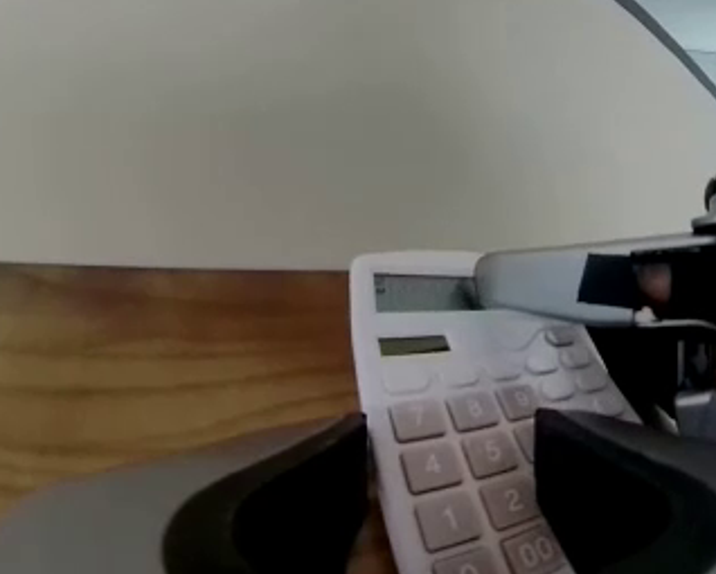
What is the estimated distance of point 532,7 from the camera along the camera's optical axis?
0.539ft

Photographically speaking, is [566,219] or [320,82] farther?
[566,219]

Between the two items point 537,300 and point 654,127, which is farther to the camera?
point 654,127

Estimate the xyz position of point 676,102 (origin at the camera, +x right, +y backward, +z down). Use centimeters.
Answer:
(32.6, -22.2, -19.9)

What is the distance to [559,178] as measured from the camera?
0.243 m

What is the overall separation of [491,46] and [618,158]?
0.181 metres

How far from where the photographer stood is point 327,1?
0.152 metres

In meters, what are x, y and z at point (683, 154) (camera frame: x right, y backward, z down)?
(0.379, -0.262, -0.159)

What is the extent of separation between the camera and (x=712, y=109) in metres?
0.235

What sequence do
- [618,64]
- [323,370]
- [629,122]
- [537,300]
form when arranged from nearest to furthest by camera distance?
[537,300]
[323,370]
[618,64]
[629,122]

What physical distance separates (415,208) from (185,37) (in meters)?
0.170

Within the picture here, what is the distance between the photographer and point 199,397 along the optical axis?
0.448 ft

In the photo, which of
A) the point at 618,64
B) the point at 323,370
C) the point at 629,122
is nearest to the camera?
the point at 323,370

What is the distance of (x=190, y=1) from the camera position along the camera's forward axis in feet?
0.460

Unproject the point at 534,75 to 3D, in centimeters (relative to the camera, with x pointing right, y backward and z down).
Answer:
(11.8, -19.1, -15.4)

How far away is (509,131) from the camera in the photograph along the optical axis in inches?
8.36

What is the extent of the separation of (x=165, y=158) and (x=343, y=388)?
153 mm

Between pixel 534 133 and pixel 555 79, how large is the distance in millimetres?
46

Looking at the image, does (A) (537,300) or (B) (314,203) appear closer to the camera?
(A) (537,300)

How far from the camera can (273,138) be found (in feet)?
0.615

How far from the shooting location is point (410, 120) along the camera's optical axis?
196 millimetres

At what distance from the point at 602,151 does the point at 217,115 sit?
30.4 centimetres

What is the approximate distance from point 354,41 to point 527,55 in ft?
0.404
